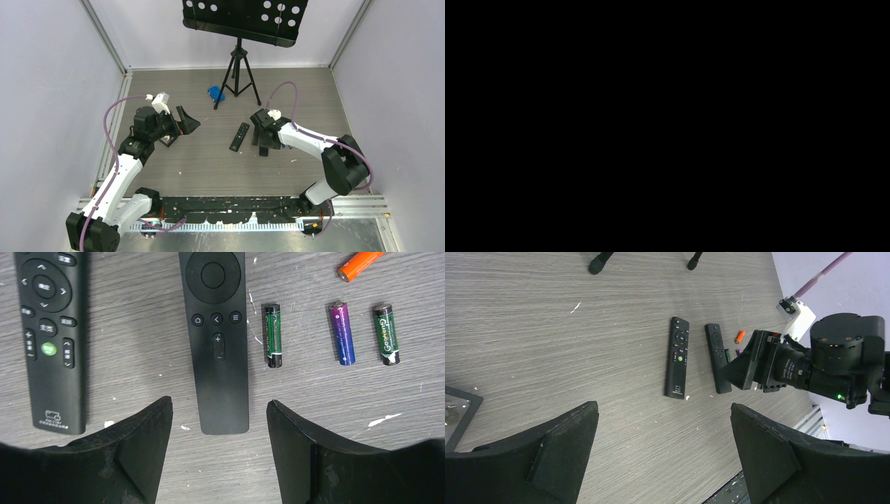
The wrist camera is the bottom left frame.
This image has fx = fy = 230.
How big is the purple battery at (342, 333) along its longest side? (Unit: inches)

1.7 inches

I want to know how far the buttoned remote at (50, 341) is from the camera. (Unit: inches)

5.8 inches

